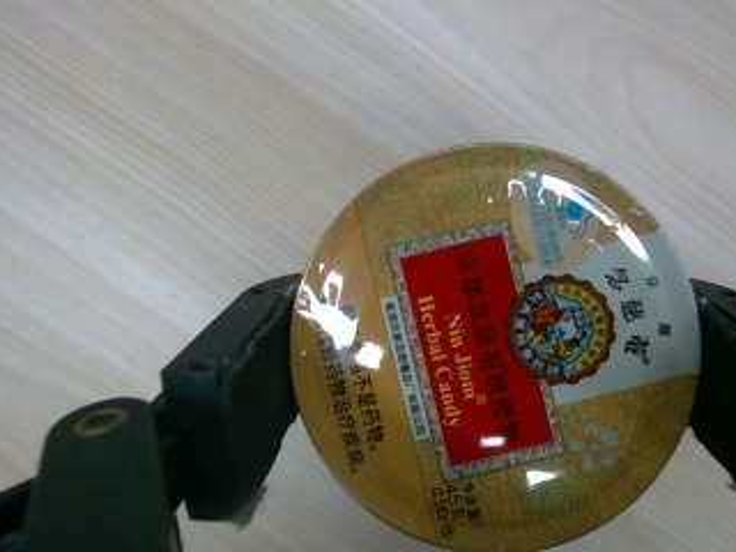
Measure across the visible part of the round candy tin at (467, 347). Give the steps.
Physical size ≈ 6.0 cm
Edges: (293, 347), (698, 347)
Size in the image = 698 − 293 = 405 px
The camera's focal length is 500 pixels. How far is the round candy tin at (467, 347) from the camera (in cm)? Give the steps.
Distance = focal length × physical size / size in the image = 500 × 6.0 / 405 = 7.4 cm
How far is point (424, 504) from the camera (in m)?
0.072
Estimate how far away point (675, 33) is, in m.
0.168
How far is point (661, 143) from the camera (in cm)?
16.5
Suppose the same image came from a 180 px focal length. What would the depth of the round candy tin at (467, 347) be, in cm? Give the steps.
Distance = focal length × physical size / size in the image = 180 × 6.0 / 405 = 2.7 cm
